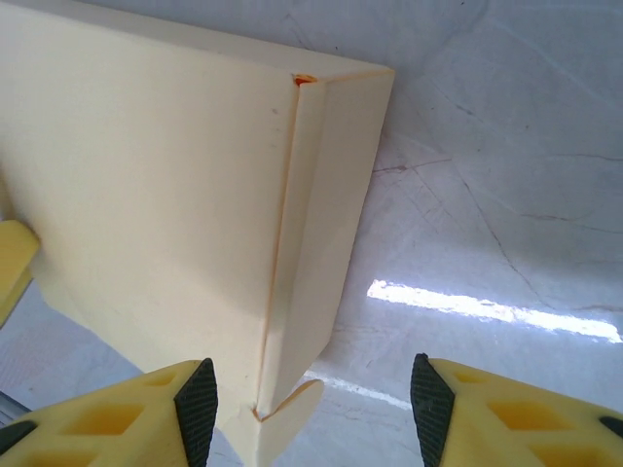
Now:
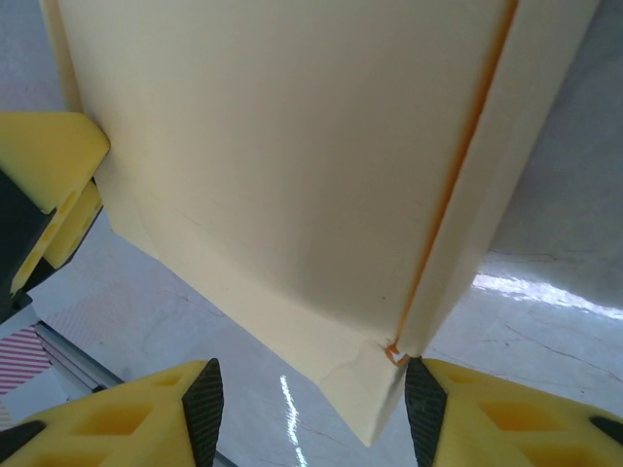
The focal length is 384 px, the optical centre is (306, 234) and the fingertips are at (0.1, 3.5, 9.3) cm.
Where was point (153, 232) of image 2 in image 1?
[80, 307]
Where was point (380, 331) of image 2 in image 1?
[247, 397]
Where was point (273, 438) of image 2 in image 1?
out of view
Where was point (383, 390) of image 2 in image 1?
[256, 438]
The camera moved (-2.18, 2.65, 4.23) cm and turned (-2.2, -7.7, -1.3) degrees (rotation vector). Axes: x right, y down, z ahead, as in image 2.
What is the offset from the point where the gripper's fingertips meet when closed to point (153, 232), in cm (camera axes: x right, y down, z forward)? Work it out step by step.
Same point in image 1: (80, 307)
Lens distortion: small
Without the rotation = (80, 307) rotated by (2.2, 7.7, 1.3) degrees = (145, 283)
Shift in y = 283 − 232 = 51 px
Pixels from centre = 283 − 234 = 49 px
Depth = (focal length × move down − pixels from centre × move ahead) / shift = (384 × 2.65 − 49 × 4.23) / 51 = (1017.6 − 207.27) / 51 = 810.33 / 51 = 15.9 cm
Right of the camera = (x − centre x) × depth / focal length = (153 − 306) × 15.9 / 384 = -6.3 cm
Down from the camera = (y − centre y) × depth / focal length = (232 − 234) × 15.9 / 384 = -0.1 cm
From the fingertips = (right, down, depth) − fingertips = (-6.3, -0.1, 15.9) − (0.1, 3.5, 9.3) = (-6.4, -3.6, 6.6) cm
Between the fingers? no
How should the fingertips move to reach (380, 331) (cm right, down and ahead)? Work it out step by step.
Same point in image 1: (247, 397)
Lens distortion: small
Without the rotation = (247, 397) rotated by (2.2, 7.7, 1.3) degrees = (296, 377)
Shift in x = 296 − 380 = -84 px
Pixels from centre = 296 − 306 = -10 px
Depth = (focal length × move right − pixels from centre × move ahead) / shift = (384 × (-2.18) − (-10) × 4.23) / (-84) = (-837.12 − (-42.3)) / (-84) = -794.82 / (-84) = 9.5 cm
Right of the camera = (x − centre x) × depth / focal length = (380 − 306) × 9.5 / 384 = 1.8 cm
Down from the camera = (y − centre y) × depth / focal length = (331 − 234) × 9.5 / 384 = 2.4 cm
From the fingertips = (right, down, depth) − fingertips = (1.8, 2.4, 9.5) − (0.1, 3.5, 9.3) = (1.7, -1.1, 0.2) cm
Between the fingers? maybe
